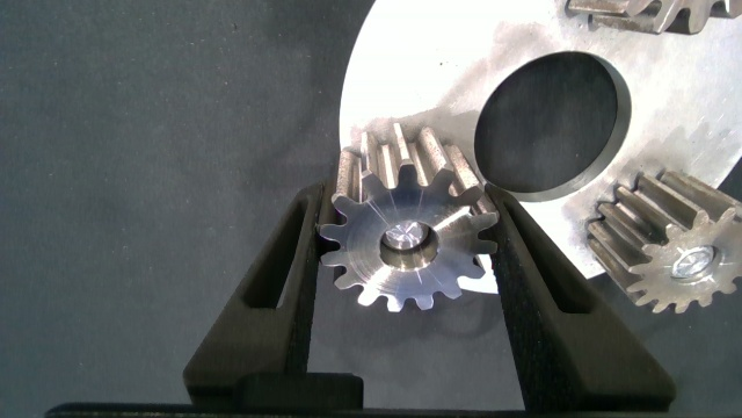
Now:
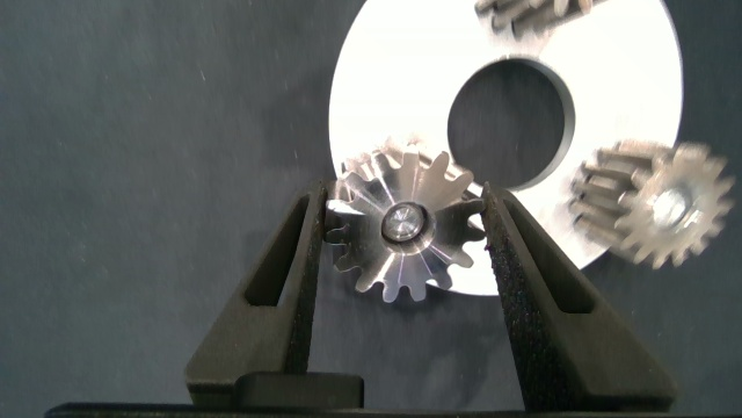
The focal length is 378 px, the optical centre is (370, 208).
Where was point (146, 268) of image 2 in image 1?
[195, 252]
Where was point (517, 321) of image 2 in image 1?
on the gripper
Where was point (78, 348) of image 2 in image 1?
[144, 311]
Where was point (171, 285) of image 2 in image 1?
[218, 265]
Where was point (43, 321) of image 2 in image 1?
[112, 290]
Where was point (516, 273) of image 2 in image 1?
on the gripper
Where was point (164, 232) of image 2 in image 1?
[208, 223]
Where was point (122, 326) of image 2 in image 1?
[178, 296]
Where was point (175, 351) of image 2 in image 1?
hidden
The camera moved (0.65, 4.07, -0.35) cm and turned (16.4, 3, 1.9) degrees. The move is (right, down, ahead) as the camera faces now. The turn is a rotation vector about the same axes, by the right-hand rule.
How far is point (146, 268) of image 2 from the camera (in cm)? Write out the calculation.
In image 1: (195, 252)
Lens distortion: small
Corrected for the turn = (195, 252) rotated by (-16.4, -3, -1.9) degrees = (158, 379)
Shift in y = 379 - 268 = 111 px
Pixels from centre = 379 - 208 = 171 px
Depth = (focal length × move down - pixels from centre × move ahead) / shift = (378 × 4.07 - 171 × (-0.35)) / 111 = (1538.46 - (-59.85)) / 111 = 1598.31 / 111 = 14.4 cm
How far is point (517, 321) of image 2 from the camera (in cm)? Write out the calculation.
In image 1: it moves with the camera, so can't triangulate
Depth ≈ 9.1 cm
